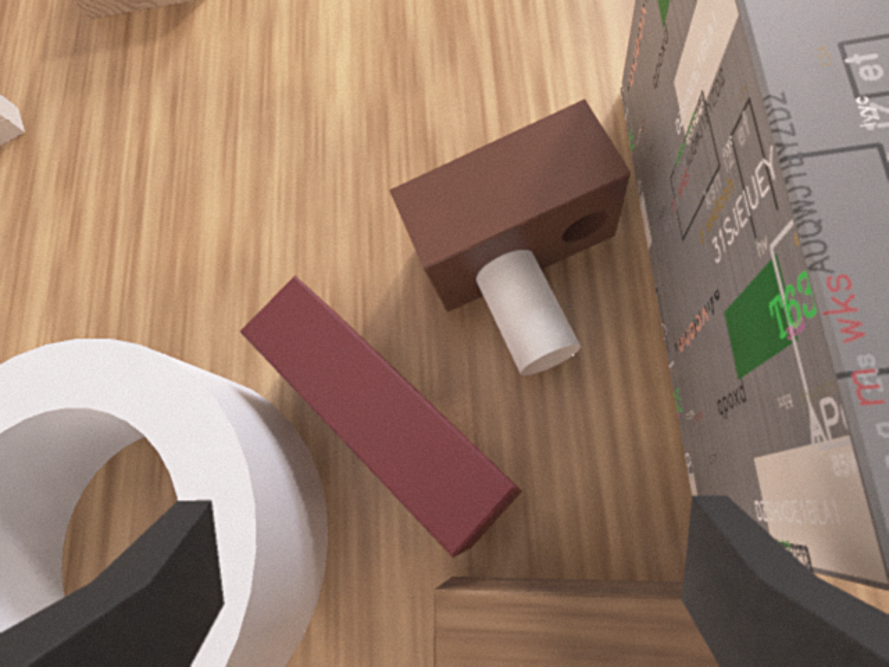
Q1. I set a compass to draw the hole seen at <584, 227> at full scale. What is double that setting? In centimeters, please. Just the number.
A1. 1.5

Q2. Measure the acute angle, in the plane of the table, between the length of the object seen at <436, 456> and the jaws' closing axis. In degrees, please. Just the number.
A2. 45

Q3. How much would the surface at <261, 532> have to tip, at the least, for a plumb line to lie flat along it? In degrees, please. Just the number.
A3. 2

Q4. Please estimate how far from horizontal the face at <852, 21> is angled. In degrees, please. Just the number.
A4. 0

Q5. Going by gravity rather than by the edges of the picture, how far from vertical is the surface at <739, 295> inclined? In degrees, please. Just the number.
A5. 0

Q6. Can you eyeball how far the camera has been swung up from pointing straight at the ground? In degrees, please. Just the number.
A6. 19

